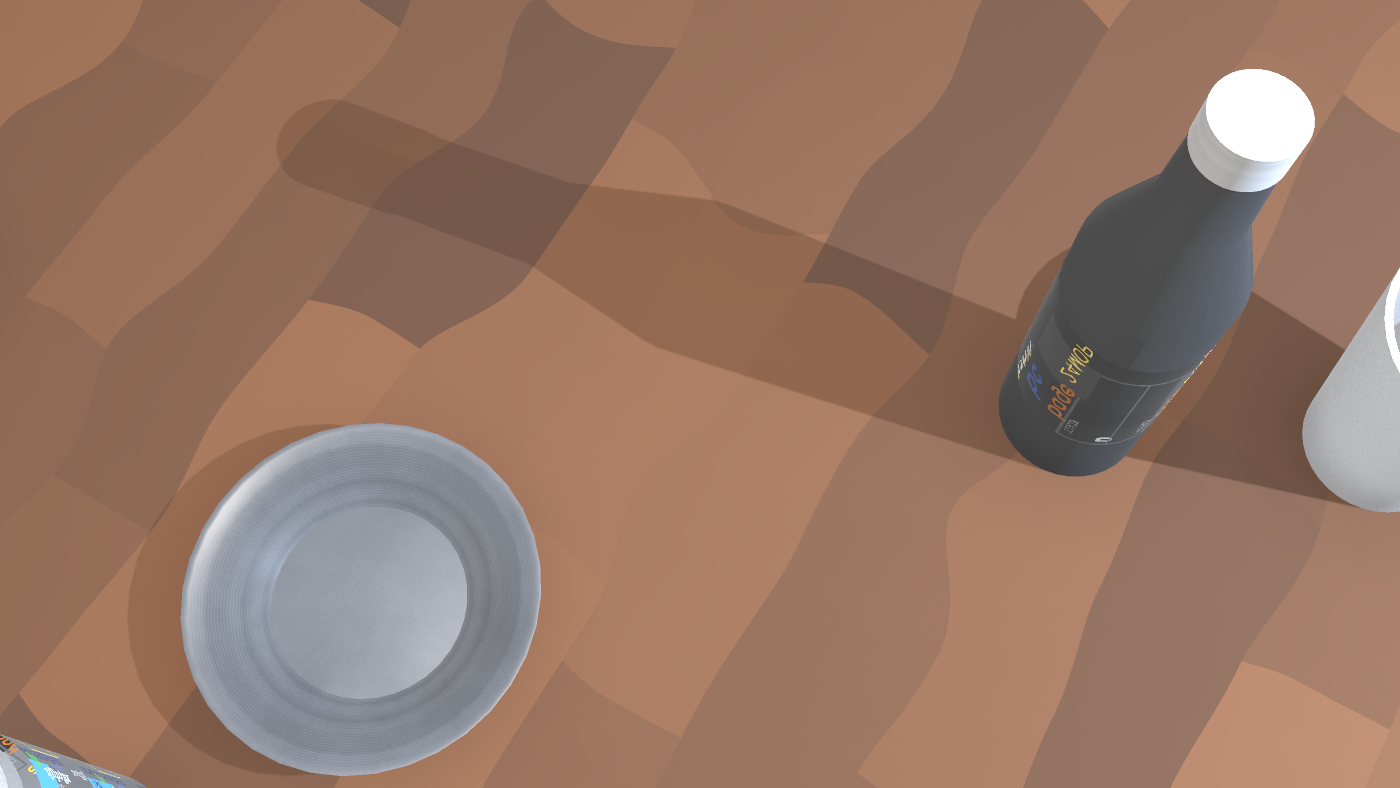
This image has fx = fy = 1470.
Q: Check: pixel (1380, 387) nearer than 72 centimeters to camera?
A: Yes
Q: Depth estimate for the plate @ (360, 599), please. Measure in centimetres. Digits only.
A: 59.1
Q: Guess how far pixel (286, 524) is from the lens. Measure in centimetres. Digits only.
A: 59.8
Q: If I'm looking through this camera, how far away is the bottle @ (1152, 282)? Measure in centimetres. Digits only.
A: 46.8
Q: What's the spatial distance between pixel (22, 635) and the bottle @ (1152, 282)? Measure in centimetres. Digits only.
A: 45.4
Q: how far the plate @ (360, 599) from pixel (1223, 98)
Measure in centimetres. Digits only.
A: 37.4
